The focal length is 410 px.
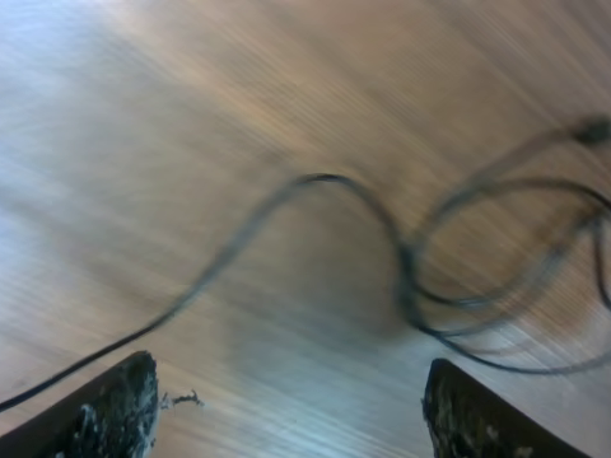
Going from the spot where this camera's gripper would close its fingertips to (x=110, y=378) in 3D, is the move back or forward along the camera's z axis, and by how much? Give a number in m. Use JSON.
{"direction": "back", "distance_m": 0.020}

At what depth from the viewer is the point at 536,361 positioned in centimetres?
30.7

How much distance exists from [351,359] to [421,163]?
129 mm

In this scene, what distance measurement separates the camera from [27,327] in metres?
0.206

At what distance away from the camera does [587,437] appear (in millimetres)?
354

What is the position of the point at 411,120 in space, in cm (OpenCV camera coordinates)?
(5.6, -5.8, 22.0)

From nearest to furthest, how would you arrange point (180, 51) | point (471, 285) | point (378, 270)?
point (180, 51) < point (378, 270) < point (471, 285)

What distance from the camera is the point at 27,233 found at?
7.53 inches

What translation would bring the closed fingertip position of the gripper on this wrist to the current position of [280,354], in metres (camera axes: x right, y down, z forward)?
(-0.012, 0.042, 0.154)

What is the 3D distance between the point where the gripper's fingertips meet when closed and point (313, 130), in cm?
14.1

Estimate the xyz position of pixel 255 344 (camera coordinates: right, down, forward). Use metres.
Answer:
(-0.030, 0.068, 0.242)

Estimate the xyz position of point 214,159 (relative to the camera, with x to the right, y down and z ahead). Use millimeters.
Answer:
(-45, -34, 201)

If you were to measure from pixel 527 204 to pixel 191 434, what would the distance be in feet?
0.827

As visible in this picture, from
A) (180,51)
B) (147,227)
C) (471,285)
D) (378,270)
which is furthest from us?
(471,285)

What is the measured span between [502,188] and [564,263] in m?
0.082

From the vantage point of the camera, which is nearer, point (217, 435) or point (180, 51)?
point (180, 51)

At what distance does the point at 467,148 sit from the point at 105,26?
191 mm

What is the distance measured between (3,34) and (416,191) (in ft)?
0.679

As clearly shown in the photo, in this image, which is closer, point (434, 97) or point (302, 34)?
point (302, 34)

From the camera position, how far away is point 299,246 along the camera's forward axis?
228 mm

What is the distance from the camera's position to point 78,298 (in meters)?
0.207

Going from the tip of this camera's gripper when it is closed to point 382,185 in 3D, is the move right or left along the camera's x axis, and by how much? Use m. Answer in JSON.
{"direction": "right", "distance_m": 0.045}

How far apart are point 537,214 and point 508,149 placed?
0.168 ft

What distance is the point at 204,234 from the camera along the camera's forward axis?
21.3 centimetres

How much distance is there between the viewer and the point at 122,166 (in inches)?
7.56

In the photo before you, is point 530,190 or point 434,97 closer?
point 434,97

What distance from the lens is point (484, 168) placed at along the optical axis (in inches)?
9.46
